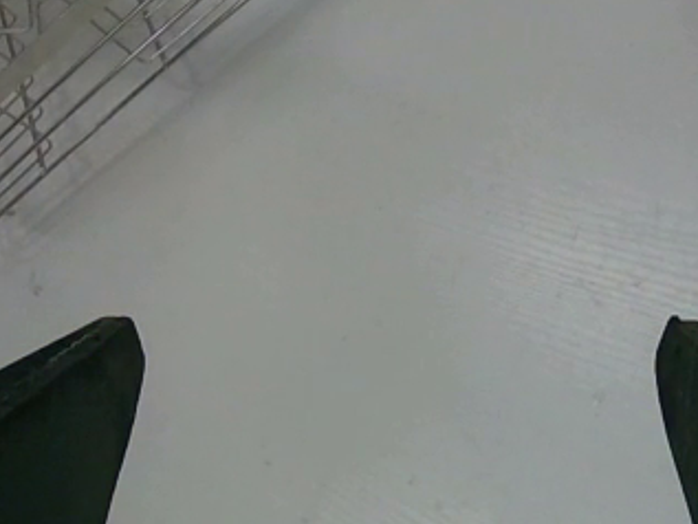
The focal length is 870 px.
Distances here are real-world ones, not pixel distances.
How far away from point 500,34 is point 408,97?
56 mm

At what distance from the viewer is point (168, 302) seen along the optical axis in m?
0.49

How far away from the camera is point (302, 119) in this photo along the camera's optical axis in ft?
1.55

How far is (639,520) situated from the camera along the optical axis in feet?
1.11

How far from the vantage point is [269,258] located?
463 mm

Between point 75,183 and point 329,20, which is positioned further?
point 75,183

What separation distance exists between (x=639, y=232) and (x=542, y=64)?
9.6cm

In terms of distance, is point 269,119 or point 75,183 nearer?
point 269,119

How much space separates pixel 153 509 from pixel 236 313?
11.1 centimetres

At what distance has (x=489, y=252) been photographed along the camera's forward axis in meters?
0.40

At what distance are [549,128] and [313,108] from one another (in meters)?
0.14

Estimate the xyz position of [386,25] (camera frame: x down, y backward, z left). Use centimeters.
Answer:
(-12.6, -45.6, -2.0)

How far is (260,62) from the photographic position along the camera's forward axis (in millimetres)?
498

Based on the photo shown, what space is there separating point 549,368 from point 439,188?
10.3 cm

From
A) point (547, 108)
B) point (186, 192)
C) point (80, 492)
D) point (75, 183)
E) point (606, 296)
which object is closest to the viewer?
point (80, 492)

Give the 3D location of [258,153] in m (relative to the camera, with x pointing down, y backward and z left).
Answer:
(-0.061, -0.484, 0.050)

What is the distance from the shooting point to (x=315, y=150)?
462mm

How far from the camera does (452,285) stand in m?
0.40

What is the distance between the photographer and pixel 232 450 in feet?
1.47

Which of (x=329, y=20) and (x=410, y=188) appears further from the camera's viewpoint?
(x=329, y=20)

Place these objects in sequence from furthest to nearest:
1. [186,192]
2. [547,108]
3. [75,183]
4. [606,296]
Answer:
[75,183], [186,192], [547,108], [606,296]

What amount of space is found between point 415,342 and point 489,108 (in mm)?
117

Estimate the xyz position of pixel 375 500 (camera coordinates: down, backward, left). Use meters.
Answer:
(0.108, -0.401, -0.013)
